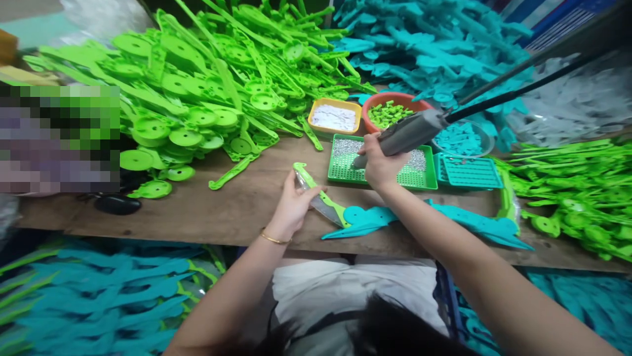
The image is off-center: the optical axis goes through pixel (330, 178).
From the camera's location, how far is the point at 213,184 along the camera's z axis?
12.56 inches

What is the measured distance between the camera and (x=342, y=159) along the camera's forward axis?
1.212 ft

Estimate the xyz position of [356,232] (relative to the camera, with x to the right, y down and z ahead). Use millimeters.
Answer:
(48, 133, 288)

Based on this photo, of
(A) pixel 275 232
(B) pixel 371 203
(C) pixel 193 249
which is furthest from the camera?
(C) pixel 193 249

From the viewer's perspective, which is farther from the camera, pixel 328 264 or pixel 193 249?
pixel 193 249

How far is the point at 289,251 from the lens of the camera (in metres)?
0.472

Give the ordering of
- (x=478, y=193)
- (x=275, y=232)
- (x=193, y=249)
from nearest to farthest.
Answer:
(x=275, y=232), (x=478, y=193), (x=193, y=249)

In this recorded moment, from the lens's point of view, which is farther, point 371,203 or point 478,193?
point 478,193

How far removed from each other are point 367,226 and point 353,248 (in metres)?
0.068

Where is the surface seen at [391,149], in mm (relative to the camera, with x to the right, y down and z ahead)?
(86, -53, 221)

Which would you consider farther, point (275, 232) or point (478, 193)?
point (478, 193)

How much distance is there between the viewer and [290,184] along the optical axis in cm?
29.8

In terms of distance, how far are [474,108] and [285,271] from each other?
0.563 metres

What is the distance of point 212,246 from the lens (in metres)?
0.632

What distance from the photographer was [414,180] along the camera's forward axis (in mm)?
375

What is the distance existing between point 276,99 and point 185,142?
18.3cm

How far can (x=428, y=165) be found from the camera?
14.72 inches

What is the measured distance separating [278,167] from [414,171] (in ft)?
1.063

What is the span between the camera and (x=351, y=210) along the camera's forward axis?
0.985 ft

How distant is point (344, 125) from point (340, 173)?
0.162m

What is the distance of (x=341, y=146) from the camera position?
375 millimetres

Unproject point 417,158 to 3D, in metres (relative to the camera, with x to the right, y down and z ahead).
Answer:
(0.214, -0.062, 0.384)

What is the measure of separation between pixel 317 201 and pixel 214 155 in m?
0.266
